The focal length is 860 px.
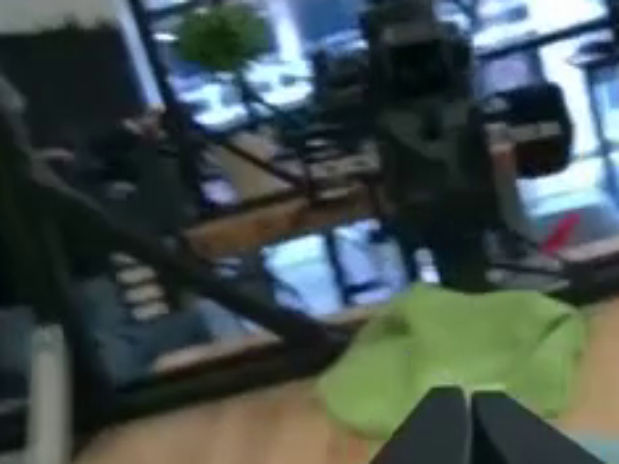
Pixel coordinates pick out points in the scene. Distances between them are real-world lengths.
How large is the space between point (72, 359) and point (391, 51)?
0.41 m

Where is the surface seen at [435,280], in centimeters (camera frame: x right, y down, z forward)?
(11.5, 4.4, 75.9)

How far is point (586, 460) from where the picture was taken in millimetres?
80

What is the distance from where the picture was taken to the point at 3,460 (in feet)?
2.65

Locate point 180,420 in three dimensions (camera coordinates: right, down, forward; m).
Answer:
(-0.112, 0.167, 0.768)

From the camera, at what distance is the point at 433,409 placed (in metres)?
0.10

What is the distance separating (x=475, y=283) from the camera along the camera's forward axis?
0.73 meters

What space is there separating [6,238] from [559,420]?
0.50 metres

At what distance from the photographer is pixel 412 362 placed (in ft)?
2.12

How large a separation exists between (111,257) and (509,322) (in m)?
0.37

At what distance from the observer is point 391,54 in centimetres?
58.4

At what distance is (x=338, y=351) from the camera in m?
0.76

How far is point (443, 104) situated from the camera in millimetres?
573

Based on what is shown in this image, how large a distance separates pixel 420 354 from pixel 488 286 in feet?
0.41

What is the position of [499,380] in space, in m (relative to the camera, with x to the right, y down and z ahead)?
(0.133, 0.103, 0.581)

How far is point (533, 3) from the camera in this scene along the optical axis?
12.867 feet
